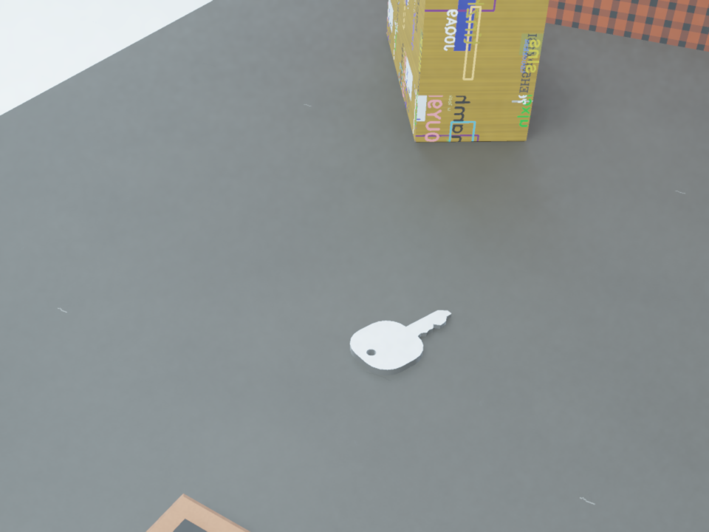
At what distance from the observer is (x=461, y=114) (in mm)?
471

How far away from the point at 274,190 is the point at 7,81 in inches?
71.65

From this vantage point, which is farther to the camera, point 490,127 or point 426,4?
point 490,127

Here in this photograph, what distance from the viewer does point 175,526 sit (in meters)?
0.25

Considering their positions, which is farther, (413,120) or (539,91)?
(539,91)

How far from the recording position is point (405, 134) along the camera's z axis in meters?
0.49

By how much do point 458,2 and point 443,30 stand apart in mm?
16

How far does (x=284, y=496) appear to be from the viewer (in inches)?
10.97

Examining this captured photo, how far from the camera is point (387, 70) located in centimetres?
56.1

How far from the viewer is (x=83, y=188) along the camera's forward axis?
0.43m

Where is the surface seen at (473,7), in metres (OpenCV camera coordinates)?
(0.061, -0.134, 0.435)

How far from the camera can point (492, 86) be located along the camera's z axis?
0.46 metres

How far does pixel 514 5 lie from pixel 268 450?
0.27m

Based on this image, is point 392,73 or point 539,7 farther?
point 392,73

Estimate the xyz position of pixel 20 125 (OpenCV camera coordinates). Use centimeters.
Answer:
(-19.3, -8.1, 48.5)

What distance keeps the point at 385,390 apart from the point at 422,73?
0.671 feet

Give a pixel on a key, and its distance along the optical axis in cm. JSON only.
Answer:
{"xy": [394, 343], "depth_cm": 33.6}

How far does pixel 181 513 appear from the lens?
0.839 feet
